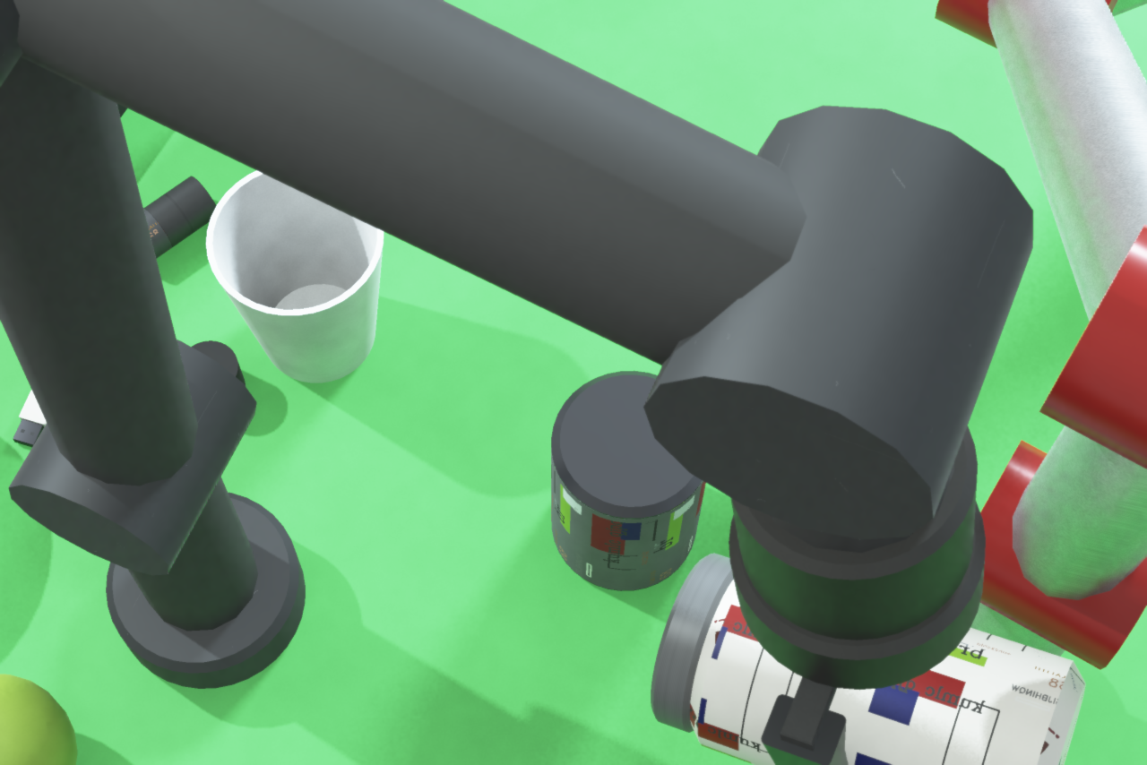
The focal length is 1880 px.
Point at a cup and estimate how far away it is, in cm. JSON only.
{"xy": [297, 271], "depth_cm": 100.2}
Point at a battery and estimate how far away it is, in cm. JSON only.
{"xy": [178, 214], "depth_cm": 100.9}
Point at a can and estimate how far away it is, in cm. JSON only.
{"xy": [619, 487], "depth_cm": 85.3}
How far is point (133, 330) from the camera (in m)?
0.618
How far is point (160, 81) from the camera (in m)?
0.420
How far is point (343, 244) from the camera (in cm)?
97.8
